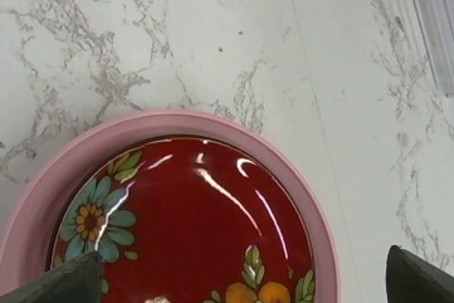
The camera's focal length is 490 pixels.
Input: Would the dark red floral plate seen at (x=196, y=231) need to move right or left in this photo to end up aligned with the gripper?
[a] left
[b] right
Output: [b]
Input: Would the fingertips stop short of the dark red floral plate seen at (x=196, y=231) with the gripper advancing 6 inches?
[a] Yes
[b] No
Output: [b]
